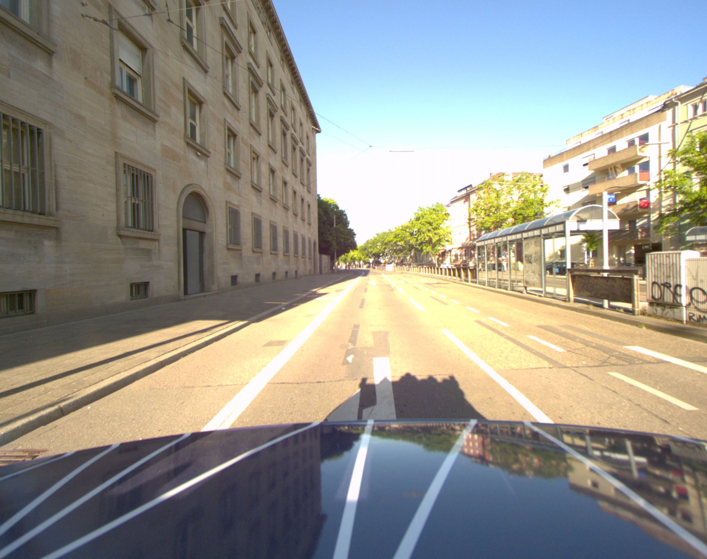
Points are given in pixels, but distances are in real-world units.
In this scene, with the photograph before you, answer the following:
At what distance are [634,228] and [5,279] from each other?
43.9 metres

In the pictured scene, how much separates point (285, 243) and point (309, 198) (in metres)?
11.9

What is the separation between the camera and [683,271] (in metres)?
5.60

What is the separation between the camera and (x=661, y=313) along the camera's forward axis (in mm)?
6153

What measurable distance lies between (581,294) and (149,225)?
13.8 meters

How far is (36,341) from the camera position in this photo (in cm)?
676

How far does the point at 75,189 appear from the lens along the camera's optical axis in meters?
8.00

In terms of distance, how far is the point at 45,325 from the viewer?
24.1 feet

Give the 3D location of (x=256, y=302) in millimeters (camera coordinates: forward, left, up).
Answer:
(13070, 4047, -956)

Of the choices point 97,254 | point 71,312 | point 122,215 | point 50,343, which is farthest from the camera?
point 122,215

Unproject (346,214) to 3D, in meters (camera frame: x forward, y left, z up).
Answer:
(61.29, 1.35, 13.25)

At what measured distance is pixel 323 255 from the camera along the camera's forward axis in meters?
49.1

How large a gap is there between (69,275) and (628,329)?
43.0ft

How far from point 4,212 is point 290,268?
20.8m

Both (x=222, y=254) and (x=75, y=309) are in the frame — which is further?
(x=222, y=254)

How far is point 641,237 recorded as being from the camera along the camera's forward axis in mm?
28025

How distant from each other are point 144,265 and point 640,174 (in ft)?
132

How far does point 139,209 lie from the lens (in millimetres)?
10484

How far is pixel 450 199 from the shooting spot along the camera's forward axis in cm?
6758

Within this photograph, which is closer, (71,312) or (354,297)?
(71,312)

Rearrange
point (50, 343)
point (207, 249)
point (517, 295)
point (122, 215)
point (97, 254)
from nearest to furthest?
point (50, 343), point (97, 254), point (122, 215), point (517, 295), point (207, 249)

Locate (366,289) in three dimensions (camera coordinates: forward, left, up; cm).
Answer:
(1897, -84, -62)

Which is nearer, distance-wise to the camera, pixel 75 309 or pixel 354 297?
pixel 75 309
